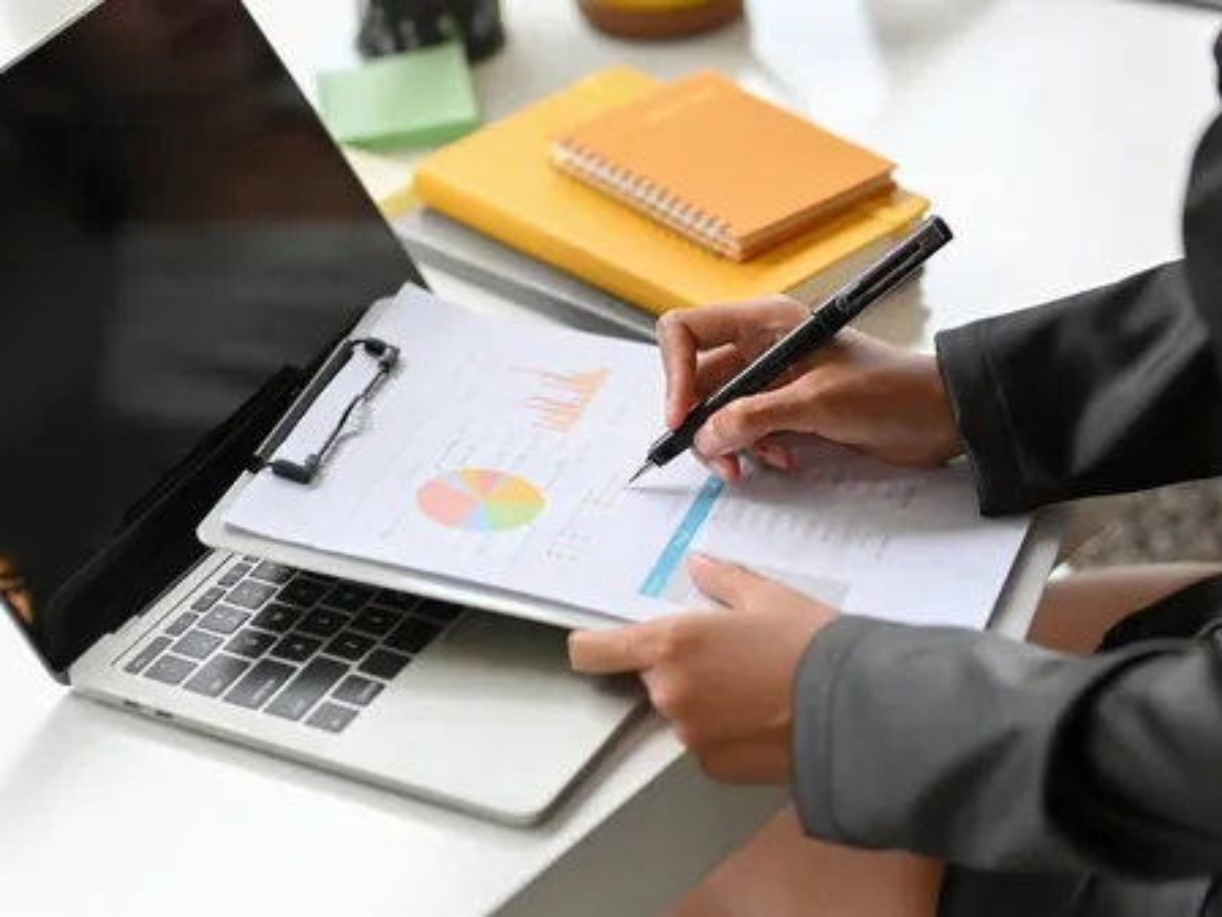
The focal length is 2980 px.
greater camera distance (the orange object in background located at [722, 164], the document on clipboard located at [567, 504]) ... orange object in background
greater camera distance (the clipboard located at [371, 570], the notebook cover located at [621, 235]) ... notebook cover
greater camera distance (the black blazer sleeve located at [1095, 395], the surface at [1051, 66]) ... surface at [1051, 66]
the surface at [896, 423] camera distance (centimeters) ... 107.0
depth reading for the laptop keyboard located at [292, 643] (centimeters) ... 101.9
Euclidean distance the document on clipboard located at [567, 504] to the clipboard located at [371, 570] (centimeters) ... 7.6
